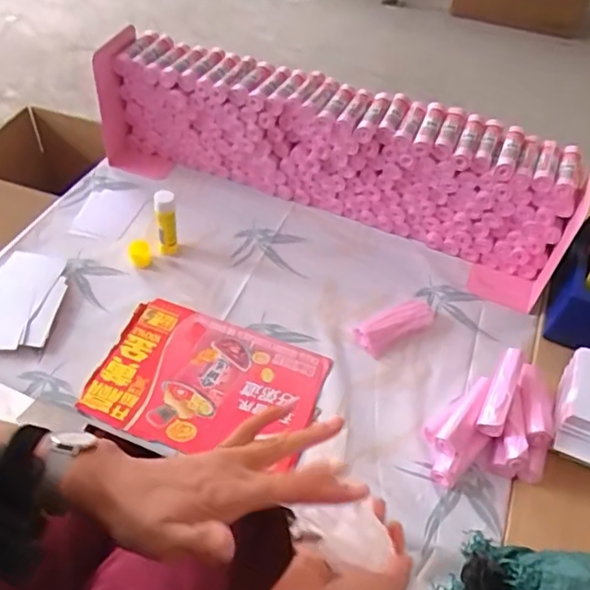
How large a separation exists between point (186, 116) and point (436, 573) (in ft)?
2.570

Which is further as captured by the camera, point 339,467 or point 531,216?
point 531,216

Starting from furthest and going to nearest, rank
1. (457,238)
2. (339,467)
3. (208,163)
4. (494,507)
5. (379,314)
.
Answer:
(208,163)
(457,238)
(379,314)
(494,507)
(339,467)

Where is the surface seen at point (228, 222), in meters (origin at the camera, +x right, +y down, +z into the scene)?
(-0.112, -0.121, 1.015)

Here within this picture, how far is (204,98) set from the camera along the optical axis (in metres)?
0.976

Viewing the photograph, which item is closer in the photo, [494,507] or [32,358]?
[494,507]

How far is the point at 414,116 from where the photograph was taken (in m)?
0.949

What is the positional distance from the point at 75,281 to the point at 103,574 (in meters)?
0.420

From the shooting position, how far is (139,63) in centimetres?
97.7

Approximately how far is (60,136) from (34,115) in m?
0.082

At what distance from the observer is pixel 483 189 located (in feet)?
2.965

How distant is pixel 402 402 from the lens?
791mm

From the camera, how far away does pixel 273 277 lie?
3.048ft

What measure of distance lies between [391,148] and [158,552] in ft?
2.284

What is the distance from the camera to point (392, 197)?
0.975 meters

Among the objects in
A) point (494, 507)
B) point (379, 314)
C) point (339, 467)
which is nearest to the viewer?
point (339, 467)

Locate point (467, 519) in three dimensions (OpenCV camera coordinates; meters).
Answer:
(0.198, 0.258, 0.691)

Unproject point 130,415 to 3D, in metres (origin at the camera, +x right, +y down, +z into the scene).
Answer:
(-0.201, 0.147, 0.738)

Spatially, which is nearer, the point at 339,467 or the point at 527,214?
the point at 339,467

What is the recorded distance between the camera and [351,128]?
91.0 cm

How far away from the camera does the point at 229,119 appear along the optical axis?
98.9 cm

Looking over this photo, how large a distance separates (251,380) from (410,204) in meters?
0.396

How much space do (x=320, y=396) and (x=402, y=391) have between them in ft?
0.355
